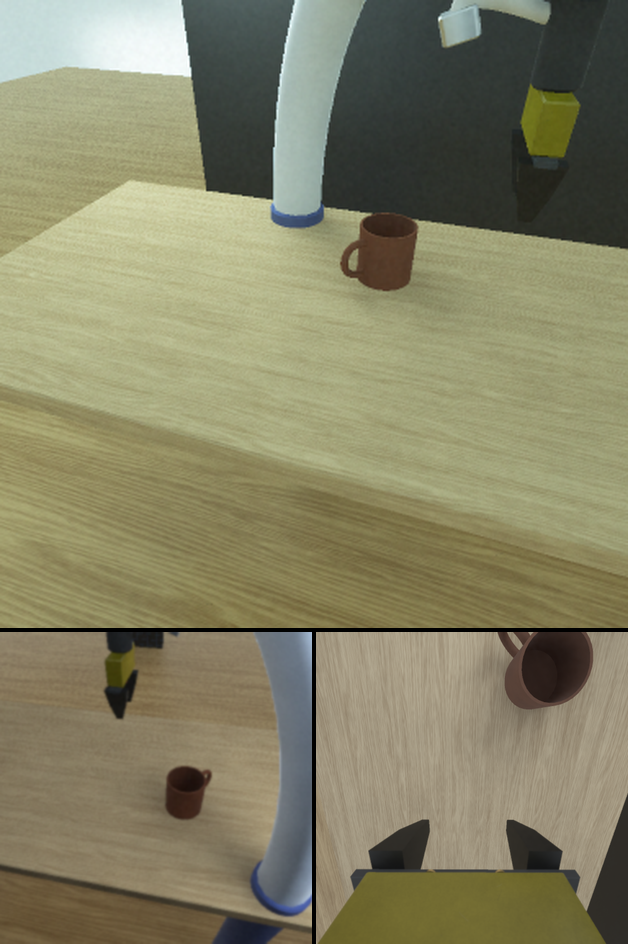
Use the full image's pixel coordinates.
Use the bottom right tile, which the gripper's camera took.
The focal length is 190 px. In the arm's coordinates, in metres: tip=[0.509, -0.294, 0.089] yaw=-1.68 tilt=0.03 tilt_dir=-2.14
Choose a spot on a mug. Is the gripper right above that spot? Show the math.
Mug: at (546, 668)
Going straight down, the gripper lands at: (467, 773)
Gap right in the picture: about 0.107 m
Gap up in the picture: about 0.147 m
Picture right, in the arm's axes = (cos(yaw), sin(yaw)) = (cos(-1.68), sin(-1.68)) = (-0.109, -0.994)
Picture up, in the arm's axes = (-sin(yaw), cos(yaw)) = (0.994, -0.109)
Move = gap right * picture right + gap up * picture up = 0.107 * (-0.109, -0.994) + 0.147 * (0.994, -0.109) = (0.134, -0.122) m
New position = tip + move = (0.509, -0.294) + (0.134, -0.122) = (0.643, -0.416) m
Length of the move = sqrt(0.134^2 + (-0.122)^2) = 0.181 m
Lined up (within 0.02 m)? 0.181 >= 0.02, so no
